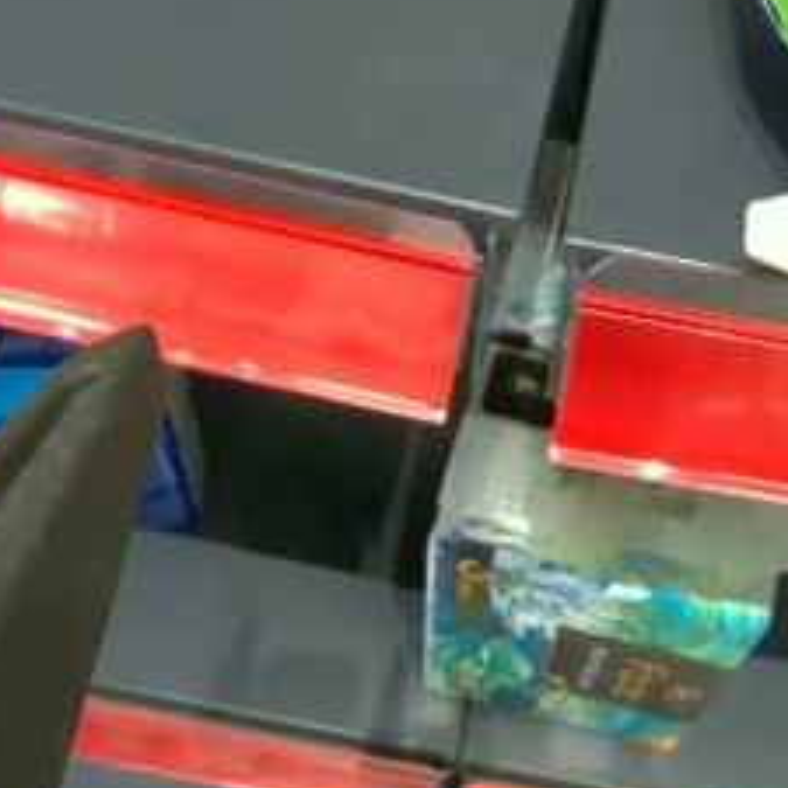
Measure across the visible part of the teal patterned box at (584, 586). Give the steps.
True span ≈ 13.5 cm
Edge pixels: (431, 543), (757, 636)
Apparent span = √((757 − 431)² + (636 − 543)²) = 339 px
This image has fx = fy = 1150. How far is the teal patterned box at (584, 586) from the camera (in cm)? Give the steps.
Depth = focal length × true span / apparent span = 1150 × 13.5 / 339 = 45.8 cm
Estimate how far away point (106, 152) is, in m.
0.245
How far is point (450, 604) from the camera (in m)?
0.493
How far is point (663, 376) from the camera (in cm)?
24.6
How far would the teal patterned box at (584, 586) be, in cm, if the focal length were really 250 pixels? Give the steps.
Depth = focal length × true span / apparent span = 250 × 13.5 / 339 = 10.0 cm
